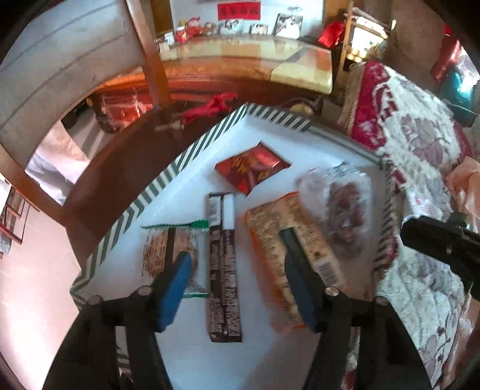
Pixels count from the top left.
Looking at this image, is the red packet @ <252, 168> too wide for a gripper whose fingers open to 6.5 cm? True or false?
Answer:
false
Which way, up or down in the image, would the red packet @ <252, 168> have to slide to end up at the dark brown bar @ <223, 264>?
Answer:
down
Imagine sliding the dark brown bar @ <223, 264> to where the orange-edged packet @ <272, 223> is: how far left/right, up/down and forward/back does it go, by the camera's axes? I need it in cm.
Answer:
right by 4.2 cm; up by 3.5 cm; forward by 0.4 cm
